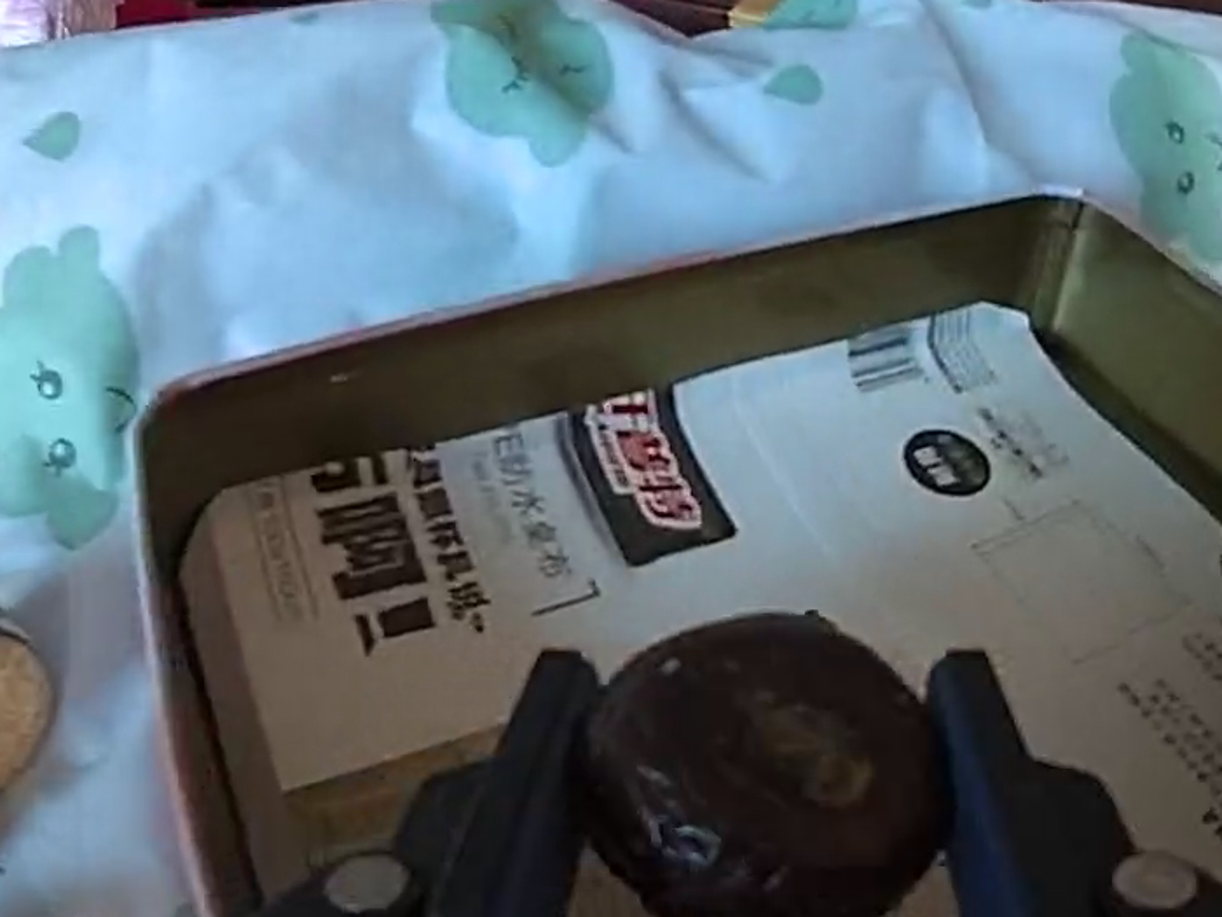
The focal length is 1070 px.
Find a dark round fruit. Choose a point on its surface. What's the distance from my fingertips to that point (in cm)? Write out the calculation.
Where the fingertips would meet: pixel (758, 691), depth ≈ 13.1 cm
Dark round fruit: pixel (756, 765), depth ≈ 9.4 cm
Forward = object depth - fingertip depth = 9.4 - 13.1 = -3.7 cm
Right of the fingertips ≈ 0.0 cm
Down from the fingertips ≈ -0.2 cm
Straight-line distance = √(forward² + right² + down²) = √((-3.7)² + 0.0² + (-0.2)²) = 3.7 cm
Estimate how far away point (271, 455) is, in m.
0.173
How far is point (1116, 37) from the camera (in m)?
0.271
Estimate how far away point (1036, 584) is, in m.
0.200
